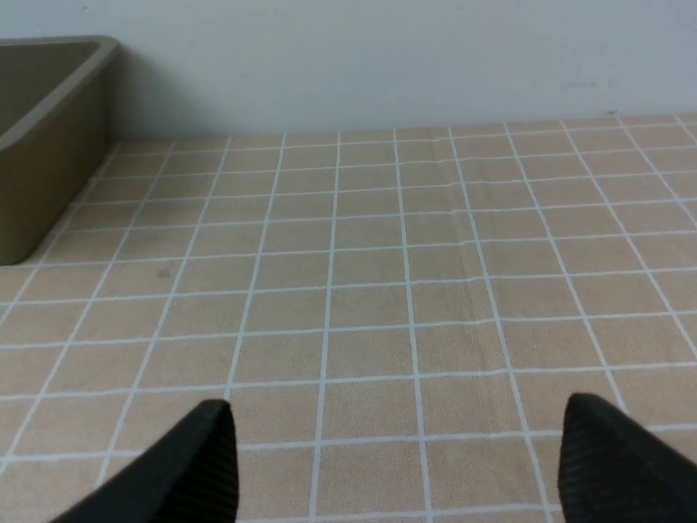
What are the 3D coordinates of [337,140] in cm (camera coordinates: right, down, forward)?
(-0.9, -10.5, 57.6)

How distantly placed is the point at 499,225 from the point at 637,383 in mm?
156

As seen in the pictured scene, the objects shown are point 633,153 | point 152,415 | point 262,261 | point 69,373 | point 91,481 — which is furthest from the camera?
point 633,153

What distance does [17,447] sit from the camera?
319mm

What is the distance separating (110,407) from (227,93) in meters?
0.33

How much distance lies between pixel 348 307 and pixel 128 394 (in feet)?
0.42

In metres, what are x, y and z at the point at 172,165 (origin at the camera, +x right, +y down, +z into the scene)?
(-0.146, -0.079, 0.556)

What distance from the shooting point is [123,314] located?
1.298 ft

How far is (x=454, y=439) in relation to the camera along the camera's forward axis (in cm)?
30.0

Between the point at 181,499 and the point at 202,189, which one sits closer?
the point at 181,499

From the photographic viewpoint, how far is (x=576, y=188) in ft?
1.57

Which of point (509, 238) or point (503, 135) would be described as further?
point (503, 135)

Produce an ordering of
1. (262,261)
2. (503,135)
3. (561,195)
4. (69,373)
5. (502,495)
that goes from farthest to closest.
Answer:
1. (503,135)
2. (561,195)
3. (262,261)
4. (69,373)
5. (502,495)

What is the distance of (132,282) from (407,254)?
17.5 cm

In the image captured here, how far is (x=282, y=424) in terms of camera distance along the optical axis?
0.32m

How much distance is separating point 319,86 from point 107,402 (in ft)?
1.11

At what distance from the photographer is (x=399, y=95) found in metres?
0.57

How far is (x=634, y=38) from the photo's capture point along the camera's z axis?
540 mm

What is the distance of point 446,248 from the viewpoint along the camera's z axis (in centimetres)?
42.8

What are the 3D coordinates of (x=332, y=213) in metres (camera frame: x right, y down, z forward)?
(-0.011, -0.034, 0.474)

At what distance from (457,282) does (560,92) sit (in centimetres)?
26.2

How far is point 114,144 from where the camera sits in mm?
597

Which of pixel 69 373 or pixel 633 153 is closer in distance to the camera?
pixel 69 373
